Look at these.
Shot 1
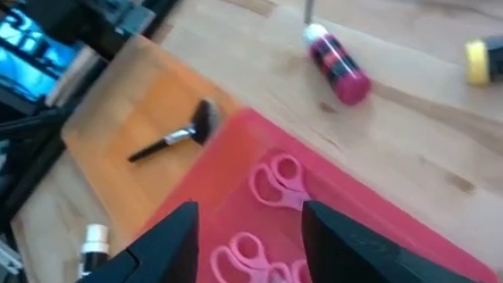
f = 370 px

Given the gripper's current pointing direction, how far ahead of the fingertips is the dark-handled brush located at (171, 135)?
Roughly 37.0 centimeters.
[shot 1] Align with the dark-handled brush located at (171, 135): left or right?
left
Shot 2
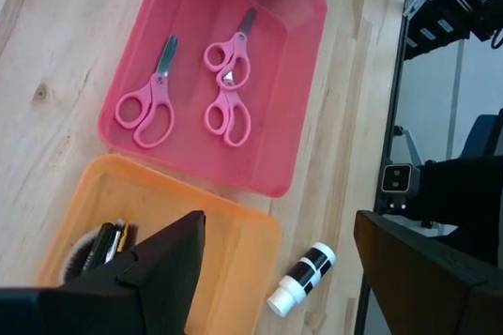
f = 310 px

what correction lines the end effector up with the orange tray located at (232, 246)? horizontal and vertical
3.6 centimeters to the left and 14.5 centimeters down should do it.
